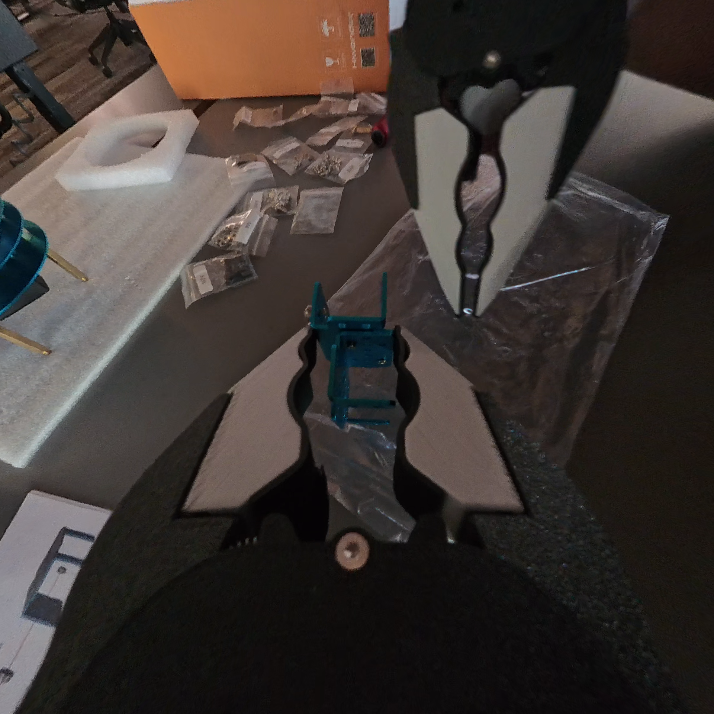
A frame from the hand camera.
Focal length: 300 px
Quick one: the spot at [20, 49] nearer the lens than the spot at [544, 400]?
No
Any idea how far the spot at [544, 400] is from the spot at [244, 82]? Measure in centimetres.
47.6cm
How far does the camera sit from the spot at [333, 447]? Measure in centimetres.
17.7cm
